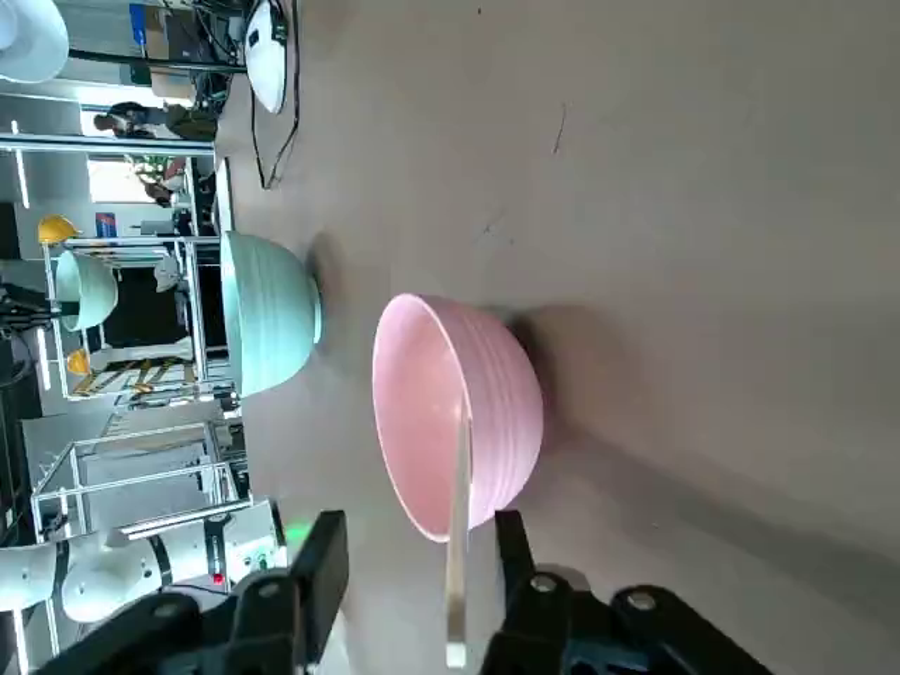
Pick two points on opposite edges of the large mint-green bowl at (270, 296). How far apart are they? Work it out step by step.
True size ≈ 16.3 cm
Edge pixels: (264, 240), (280, 382)
Apparent size = √((280 − 264)² + (382 − 240)²) = 143 px
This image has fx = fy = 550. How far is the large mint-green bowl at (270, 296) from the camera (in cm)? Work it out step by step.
Distance from the camera = focal length × true size ÷ apparent size = 550 × 16.3 ÷ 143 = 62.7 cm
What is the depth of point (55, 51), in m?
0.58
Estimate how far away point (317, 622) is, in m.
0.12
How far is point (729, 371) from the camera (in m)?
0.17
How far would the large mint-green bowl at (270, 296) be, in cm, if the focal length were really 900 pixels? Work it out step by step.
Distance from the camera = focal length × true size ÷ apparent size = 900 × 16.3 ÷ 143 = 102.6 cm
